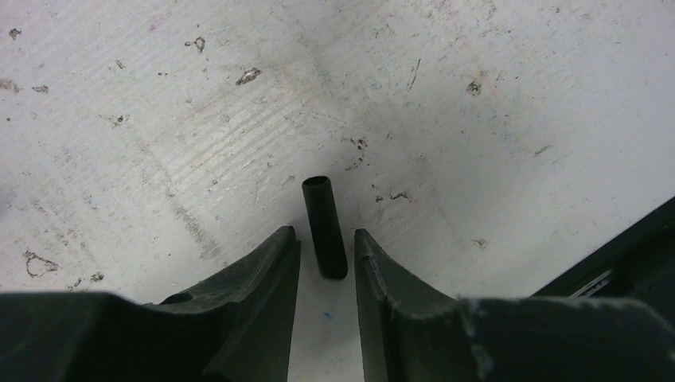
Operator: Please report the distance between the lens and the black cap at x=322, y=211. Answer in a sentence.
Robot: From the lens, the black cap at x=322, y=211 is about 14.1 cm away.
Operator: Distance of pixel x=611, y=141 from the lens? Answer in a sentence.
Robot: The camera depth at pixel x=611, y=141 is 15.4 cm.
Operator: What is the distance between the black cap at x=322, y=211 and pixel x=167, y=283, measured point to point? Answer in a sentence.
Robot: The Euclidean distance from the black cap at x=322, y=211 to pixel x=167, y=283 measures 7.7 cm.
Operator: Please tell me the depth of pixel x=261, y=58 as seen from the camera. Answer in a sentence.
Robot: From where the picture was taken, pixel x=261, y=58 is about 14.1 cm away.
Operator: Work out how far pixel x=457, y=44 is from the camera's viewpoint. Answer in a sentence.
Robot: Pixel x=457, y=44 sits 14.4 cm from the camera.
Operator: Give an estimate of the distance between pixel x=264, y=193 and pixel x=271, y=96. Answer in a sentence.
Robot: The 3D distance between pixel x=264, y=193 and pixel x=271, y=96 comes to 4.1 cm.
Operator: Depth of pixel x=182, y=41 from the viewer? Answer in a sentence.
Robot: The distance between the lens and pixel x=182, y=41 is 13.8 cm.
Operator: How far into the scene is pixel x=271, y=96, counting from the camera? Answer in a sentence.
Robot: The camera sees pixel x=271, y=96 at a depth of 14.3 cm.
